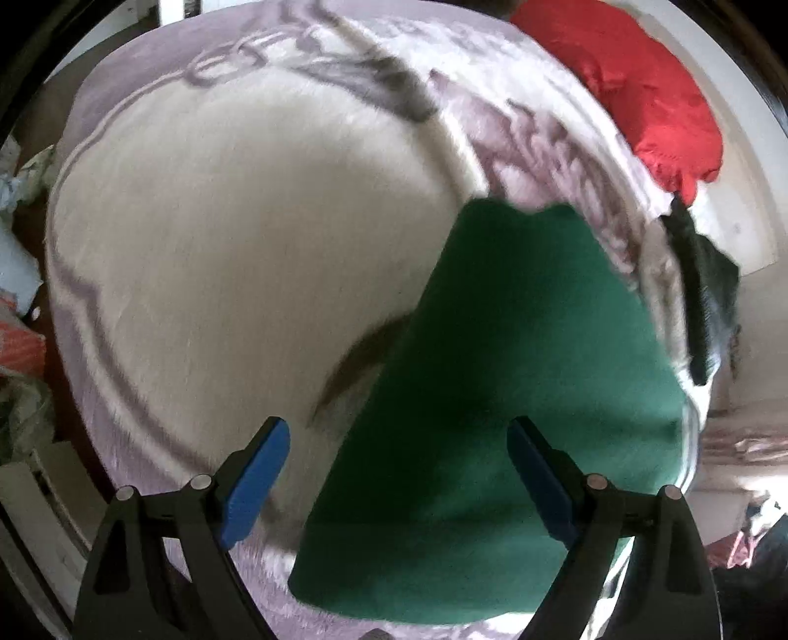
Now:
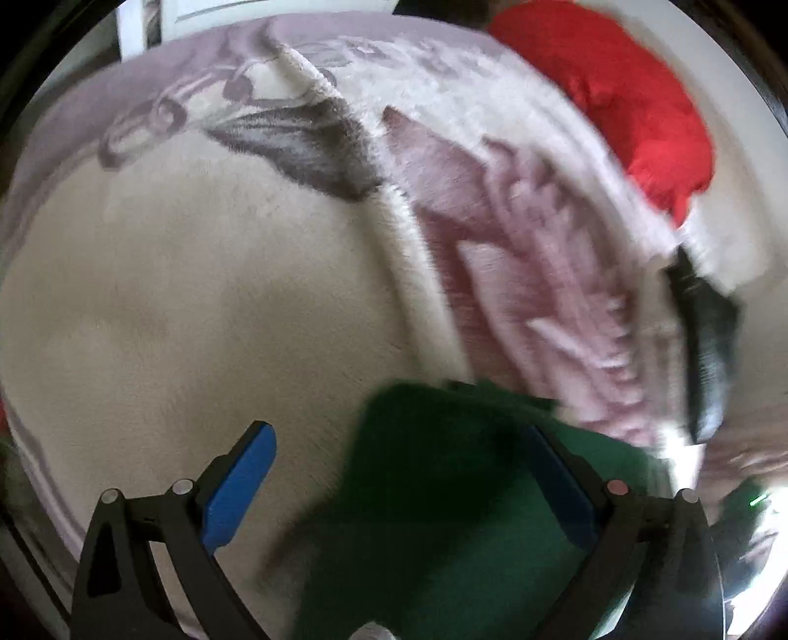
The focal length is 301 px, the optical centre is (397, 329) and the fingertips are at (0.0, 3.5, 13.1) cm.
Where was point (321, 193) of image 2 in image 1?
[390, 114]
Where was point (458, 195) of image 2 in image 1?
[490, 133]
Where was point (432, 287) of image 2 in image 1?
[479, 177]
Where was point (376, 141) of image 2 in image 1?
[429, 87]
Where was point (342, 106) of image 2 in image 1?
[401, 62]
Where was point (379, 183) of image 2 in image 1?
[436, 111]
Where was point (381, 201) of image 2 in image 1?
[438, 122]
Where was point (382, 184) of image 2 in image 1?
[438, 112]
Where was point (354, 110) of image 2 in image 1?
[410, 66]
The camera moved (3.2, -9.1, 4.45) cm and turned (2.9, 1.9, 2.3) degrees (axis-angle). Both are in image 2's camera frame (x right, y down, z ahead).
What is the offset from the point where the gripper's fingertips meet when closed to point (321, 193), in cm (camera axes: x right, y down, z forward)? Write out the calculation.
Match in image 1: (390, 114)
Lens distortion: too large to triangulate
Depth ≈ 19.0 cm
Right of the camera ≈ -5.3 cm
Down from the camera ≈ -9.5 cm
Offset = (right, down, depth) − fingertips = (-5.3, -9.5, 19.0) − (0.0, 3.5, 13.1) = (-5.3, -13.0, 5.9) cm
Between the fingers? no
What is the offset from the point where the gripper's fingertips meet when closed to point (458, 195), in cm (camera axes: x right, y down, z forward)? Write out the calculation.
Match in image 1: (490, 133)
Lens distortion: too large to triangulate
Depth ≈ 23.8 cm
Right of the camera ≈ 5.3 cm
Down from the camera ≈ -11.6 cm
Offset = (right, down, depth) − fingertips = (5.3, -11.6, 23.8) − (0.0, 3.5, 13.1) = (5.3, -15.1, 10.7) cm
Between the fingers? no
